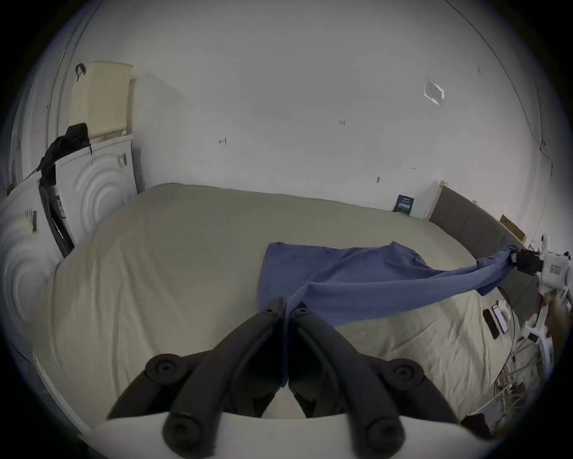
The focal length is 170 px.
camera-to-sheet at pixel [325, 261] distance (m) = 0.480
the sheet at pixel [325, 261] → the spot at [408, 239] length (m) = 0.525
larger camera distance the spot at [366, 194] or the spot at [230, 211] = spot at [366, 194]
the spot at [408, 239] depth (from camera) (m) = 0.688
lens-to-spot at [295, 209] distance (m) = 0.785
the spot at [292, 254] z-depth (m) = 0.485
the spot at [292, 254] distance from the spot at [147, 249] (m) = 0.442
